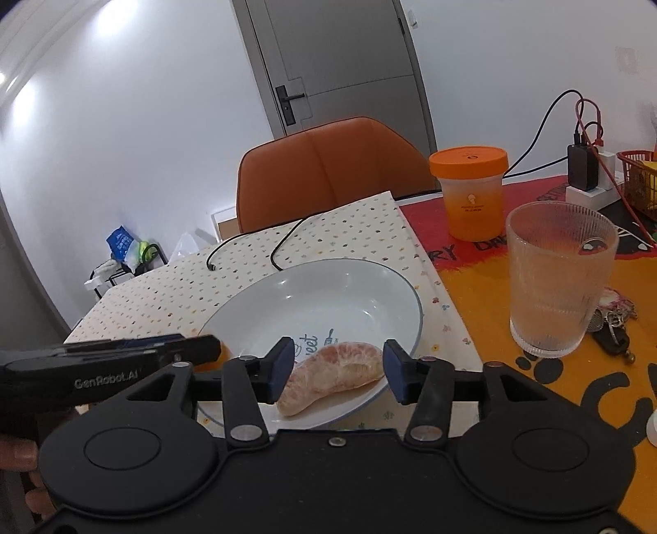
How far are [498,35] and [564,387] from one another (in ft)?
3.272

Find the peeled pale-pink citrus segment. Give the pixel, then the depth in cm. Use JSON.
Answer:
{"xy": [332, 376], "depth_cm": 21.6}

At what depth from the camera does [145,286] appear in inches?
21.09

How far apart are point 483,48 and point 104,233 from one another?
247.1 cm

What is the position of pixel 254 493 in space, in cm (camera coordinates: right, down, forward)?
(-1.4, 3.7, 4.0)

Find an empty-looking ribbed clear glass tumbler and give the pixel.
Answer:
(560, 283)

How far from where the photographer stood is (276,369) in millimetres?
101

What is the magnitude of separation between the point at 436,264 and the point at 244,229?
0.409 meters

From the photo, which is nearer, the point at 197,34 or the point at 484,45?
the point at 484,45

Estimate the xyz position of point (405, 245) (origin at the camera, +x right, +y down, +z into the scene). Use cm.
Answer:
(8.7, -3.4, 38.7)

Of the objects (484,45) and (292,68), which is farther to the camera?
(292,68)

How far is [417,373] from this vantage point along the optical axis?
0.095m

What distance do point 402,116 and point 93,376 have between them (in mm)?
1777

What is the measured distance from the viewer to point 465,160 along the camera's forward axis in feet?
1.040

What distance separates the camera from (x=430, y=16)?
0.971m

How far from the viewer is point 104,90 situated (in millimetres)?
1270

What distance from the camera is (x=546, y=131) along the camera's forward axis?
2.134 feet

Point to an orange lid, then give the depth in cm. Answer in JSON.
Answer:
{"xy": [469, 164], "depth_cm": 30.4}

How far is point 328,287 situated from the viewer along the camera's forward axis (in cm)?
32.1

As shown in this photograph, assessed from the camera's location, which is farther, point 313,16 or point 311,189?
point 313,16
